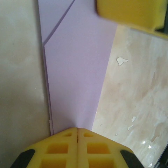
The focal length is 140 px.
Question: How far must the end effector move forward until its tips are level with the paper at (75, 70)?
Answer: 0.009 metres.

Question: To get the paper at (75, 70) straight ahead of the gripper, up or down in its camera view?
Answer: Up.

